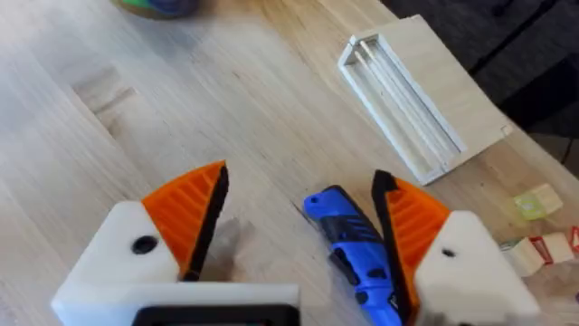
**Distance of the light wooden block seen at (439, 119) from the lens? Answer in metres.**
About 0.361 m.

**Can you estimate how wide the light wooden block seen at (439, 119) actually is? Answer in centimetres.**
About 12.0 cm.

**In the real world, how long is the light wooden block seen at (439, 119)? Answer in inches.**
About 7.1 in.

